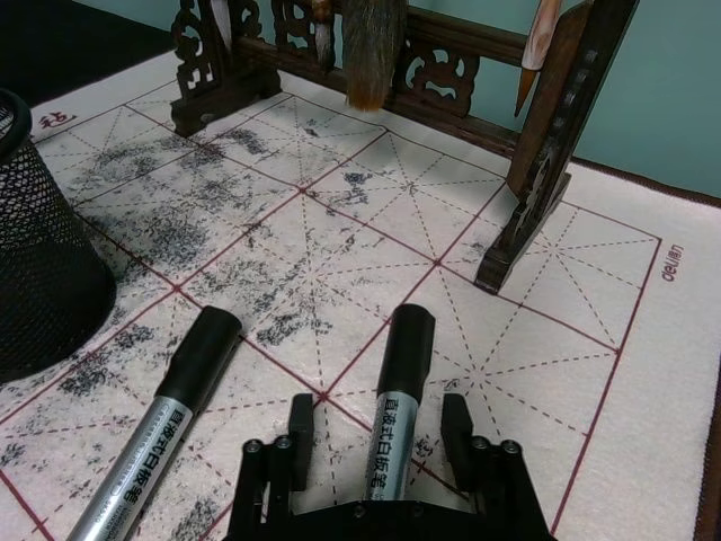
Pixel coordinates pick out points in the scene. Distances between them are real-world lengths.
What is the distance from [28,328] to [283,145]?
0.663 ft

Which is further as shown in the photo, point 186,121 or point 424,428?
point 186,121

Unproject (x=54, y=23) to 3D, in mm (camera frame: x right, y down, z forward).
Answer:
(-338, -276, 490)

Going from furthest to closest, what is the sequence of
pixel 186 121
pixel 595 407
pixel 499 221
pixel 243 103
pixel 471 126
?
1. pixel 243 103
2. pixel 186 121
3. pixel 499 221
4. pixel 471 126
5. pixel 595 407

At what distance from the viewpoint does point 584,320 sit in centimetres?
22.4

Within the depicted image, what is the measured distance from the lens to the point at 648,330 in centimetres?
22.0

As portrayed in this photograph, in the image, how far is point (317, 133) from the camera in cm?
34.2

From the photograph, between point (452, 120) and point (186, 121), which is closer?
point (452, 120)

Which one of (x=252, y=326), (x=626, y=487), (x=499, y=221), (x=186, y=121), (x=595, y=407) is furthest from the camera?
(x=186, y=121)

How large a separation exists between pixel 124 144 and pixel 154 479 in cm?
25.7

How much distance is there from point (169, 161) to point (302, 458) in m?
0.246

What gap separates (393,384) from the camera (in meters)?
0.182

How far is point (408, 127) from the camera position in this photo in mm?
349

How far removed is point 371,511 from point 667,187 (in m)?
0.300

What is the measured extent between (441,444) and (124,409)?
0.135 meters

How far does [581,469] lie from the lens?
17.4cm

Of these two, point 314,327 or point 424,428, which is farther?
point 314,327

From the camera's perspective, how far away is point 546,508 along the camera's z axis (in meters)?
0.164

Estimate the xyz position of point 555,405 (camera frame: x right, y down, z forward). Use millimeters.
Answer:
(87, 59, 193)

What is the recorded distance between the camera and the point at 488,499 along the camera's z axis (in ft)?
0.422

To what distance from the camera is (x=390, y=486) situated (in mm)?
157

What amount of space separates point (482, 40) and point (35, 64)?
42.8 centimetres

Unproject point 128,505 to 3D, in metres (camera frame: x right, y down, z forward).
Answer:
(-0.080, 0.082, 0.154)
